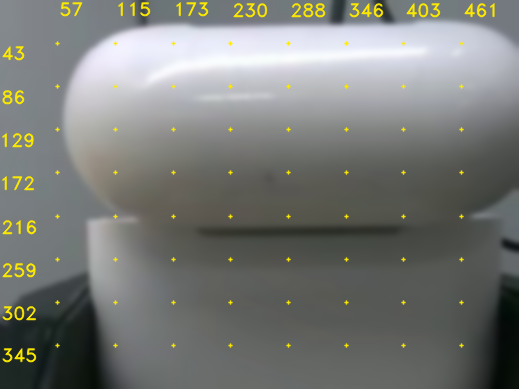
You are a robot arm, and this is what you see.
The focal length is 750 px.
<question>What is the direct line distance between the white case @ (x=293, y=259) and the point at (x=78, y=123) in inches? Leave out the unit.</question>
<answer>1.1</answer>
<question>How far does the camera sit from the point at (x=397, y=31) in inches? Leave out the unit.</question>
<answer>3.1</answer>
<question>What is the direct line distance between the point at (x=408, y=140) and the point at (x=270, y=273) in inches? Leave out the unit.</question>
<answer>0.9</answer>
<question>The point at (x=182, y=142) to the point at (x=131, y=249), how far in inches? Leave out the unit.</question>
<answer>0.6</answer>
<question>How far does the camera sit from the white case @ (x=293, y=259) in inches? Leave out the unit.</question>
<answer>3.3</answer>
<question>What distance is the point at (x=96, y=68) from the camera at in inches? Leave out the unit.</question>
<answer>3.0</answer>
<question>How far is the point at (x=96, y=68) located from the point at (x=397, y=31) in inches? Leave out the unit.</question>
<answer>1.2</answer>
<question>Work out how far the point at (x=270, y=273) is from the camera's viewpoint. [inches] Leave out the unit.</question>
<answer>3.3</answer>
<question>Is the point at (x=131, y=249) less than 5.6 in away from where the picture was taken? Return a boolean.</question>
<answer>True</answer>
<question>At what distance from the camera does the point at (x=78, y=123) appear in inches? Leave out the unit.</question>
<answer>3.0</answer>
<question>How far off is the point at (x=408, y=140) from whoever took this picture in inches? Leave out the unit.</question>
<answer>2.9</answer>
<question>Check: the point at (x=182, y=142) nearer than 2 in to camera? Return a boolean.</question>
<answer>False</answer>
